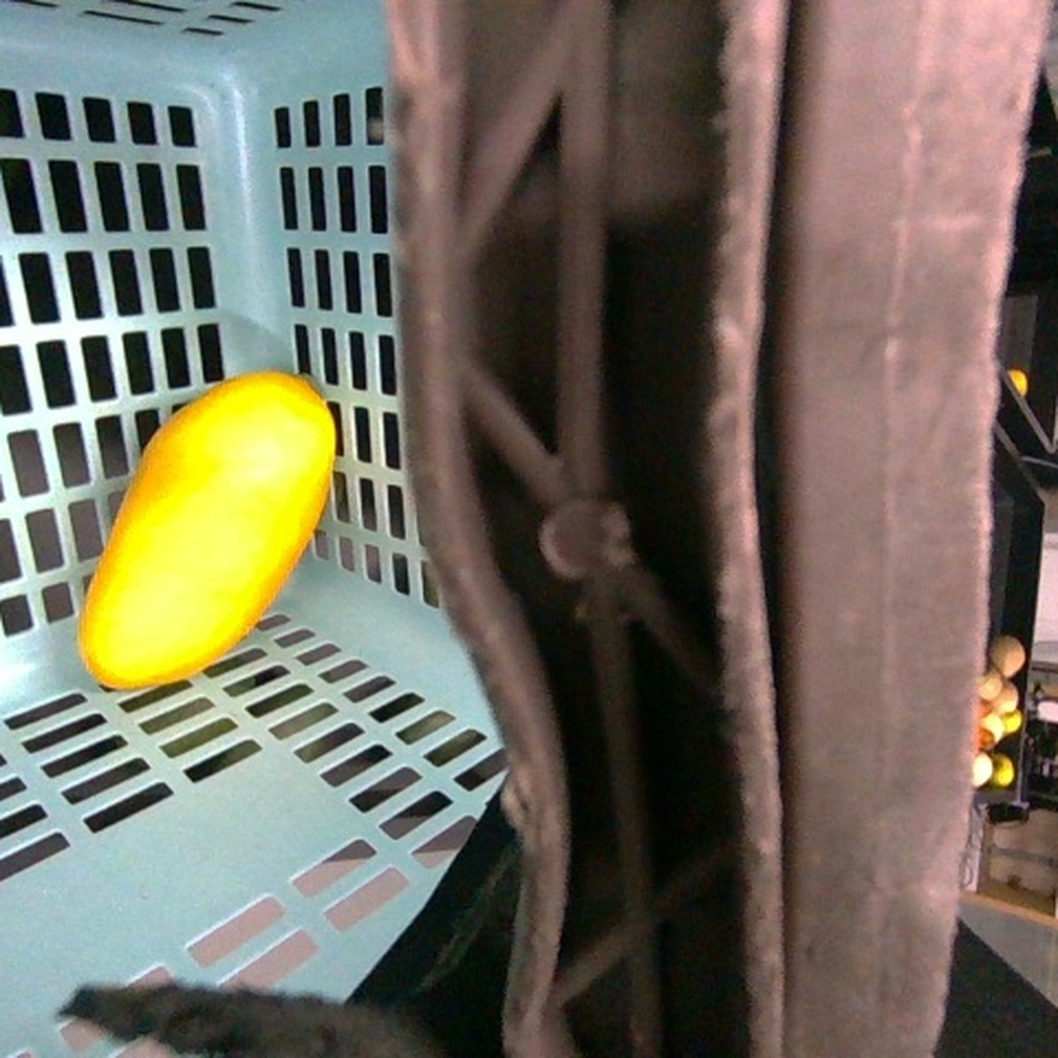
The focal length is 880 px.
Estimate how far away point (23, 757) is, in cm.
27.3
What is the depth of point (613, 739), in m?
0.061
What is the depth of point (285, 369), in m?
0.316
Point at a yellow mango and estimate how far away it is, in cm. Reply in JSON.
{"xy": [208, 532], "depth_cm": 28.6}
